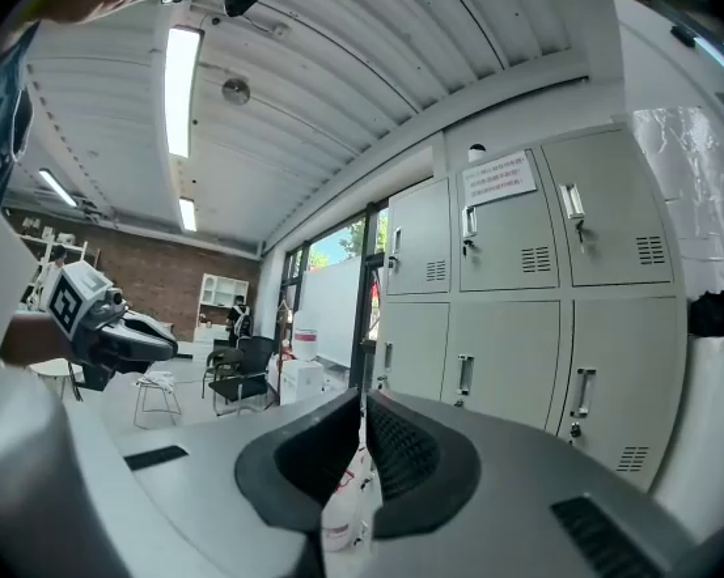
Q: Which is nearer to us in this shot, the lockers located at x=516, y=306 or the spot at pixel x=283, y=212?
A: The lockers located at x=516, y=306
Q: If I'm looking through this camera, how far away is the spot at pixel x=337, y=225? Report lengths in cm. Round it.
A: 279 cm
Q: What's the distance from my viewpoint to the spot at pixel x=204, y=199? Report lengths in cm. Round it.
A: 265 cm
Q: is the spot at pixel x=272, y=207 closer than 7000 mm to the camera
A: Yes
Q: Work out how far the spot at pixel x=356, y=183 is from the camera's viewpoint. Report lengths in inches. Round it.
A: 79 in
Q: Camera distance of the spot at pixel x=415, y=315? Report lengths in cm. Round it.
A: 67 cm
